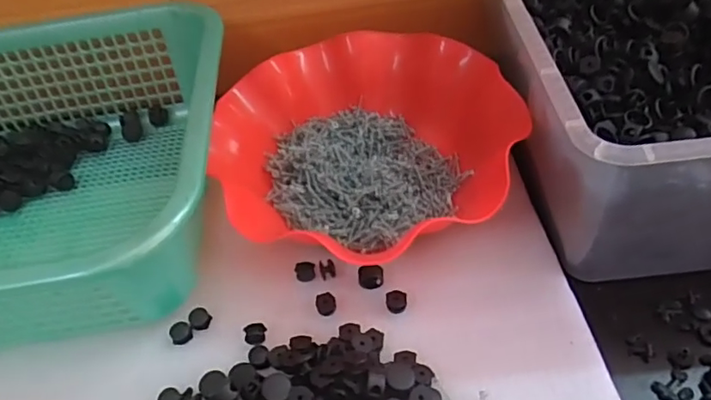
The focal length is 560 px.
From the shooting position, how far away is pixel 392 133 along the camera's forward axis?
45.5cm

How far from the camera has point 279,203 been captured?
404mm

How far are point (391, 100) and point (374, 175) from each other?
97mm

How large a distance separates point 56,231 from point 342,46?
0.906ft

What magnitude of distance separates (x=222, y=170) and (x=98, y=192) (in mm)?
121

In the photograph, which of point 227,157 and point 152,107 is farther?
point 152,107

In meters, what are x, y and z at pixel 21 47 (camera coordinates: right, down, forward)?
(-0.295, -0.134, 0.489)

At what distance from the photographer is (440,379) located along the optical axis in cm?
32.5

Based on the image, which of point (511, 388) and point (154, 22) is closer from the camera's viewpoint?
point (511, 388)

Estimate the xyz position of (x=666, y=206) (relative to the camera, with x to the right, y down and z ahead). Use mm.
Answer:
(170, 4, 303)

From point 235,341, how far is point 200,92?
6.49 inches

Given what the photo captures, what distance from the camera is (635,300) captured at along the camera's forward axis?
14.13 inches

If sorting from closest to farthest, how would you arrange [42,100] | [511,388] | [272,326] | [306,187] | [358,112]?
[511,388] → [272,326] → [306,187] → [358,112] → [42,100]

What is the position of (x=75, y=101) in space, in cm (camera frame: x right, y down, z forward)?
(-26.3, -9.2, 52.0)

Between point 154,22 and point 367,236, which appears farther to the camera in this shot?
point 154,22

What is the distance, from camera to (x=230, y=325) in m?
0.362

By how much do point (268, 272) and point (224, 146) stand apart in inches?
4.64

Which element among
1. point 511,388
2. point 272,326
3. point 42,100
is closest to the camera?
point 511,388

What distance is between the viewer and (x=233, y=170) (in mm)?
432

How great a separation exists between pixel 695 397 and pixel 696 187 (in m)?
0.122

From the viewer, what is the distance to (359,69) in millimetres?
471

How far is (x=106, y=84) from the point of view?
20.15 inches

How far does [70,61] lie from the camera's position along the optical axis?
0.499 meters
